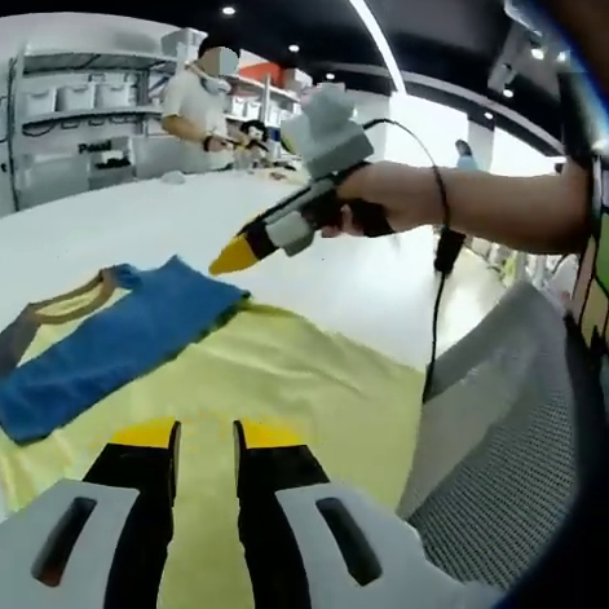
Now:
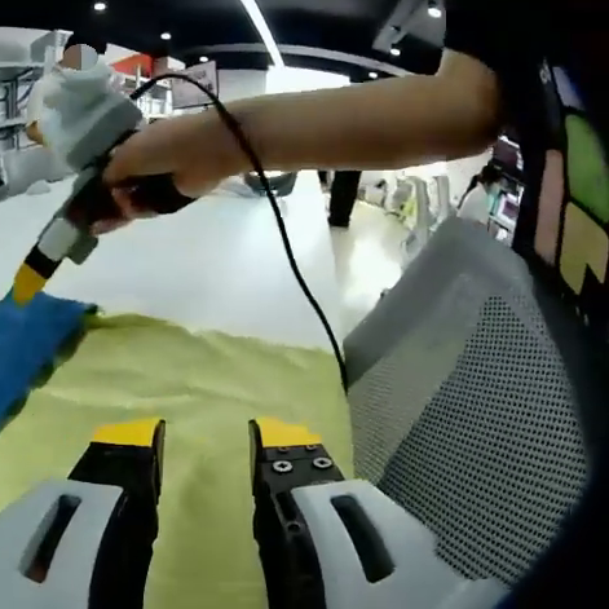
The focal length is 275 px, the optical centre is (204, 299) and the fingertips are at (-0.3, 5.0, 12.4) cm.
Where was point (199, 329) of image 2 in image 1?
[328, 329]
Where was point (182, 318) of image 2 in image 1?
[314, 318]
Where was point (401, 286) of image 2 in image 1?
[478, 329]
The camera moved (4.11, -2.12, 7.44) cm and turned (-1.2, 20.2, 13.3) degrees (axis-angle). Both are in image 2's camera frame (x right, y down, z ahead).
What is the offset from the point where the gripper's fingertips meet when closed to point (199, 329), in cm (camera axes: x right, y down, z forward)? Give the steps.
Same point in image 1: (328, 329)
Lens distortion: too large to triangulate
Estimated depth ≈ 26.4 cm
Right of the camera = (x − centre x) × depth ÷ focal length = (199 − 204) × 26.4 ÷ 275 = -0.5 cm
Down from the camera = (y − centre y) × depth ÷ focal length = (329 − 299) × 26.4 ÷ 275 = 2.9 cm
Offset = (right, down, depth) − fingertips = (-0.5, 2.9, 26.4) − (-0.3, 5.0, 12.4) = (-0.2, -2.1, 14.0) cm
Is that point where the fingertips would close? no
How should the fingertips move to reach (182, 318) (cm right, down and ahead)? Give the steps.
Same point in image 1: (314, 318)
Lens distortion: too large to triangulate
Estimated depth ≈ 27.8 cm
Right of the camera = (x − centre x) × depth ÷ focal length = (182 − 204) × 27.8 ÷ 275 = -2.2 cm
Down from the camera = (y − centre y) × depth ÷ focal length = (318 − 299) × 27.8 ÷ 275 = 1.9 cm
Offset = (right, down, depth) − fingertips = (-2.2, 1.9, 27.8) − (-0.3, 5.0, 12.4) = (-1.9, -3.1, 15.4) cm
Is that point where the fingertips would close? no
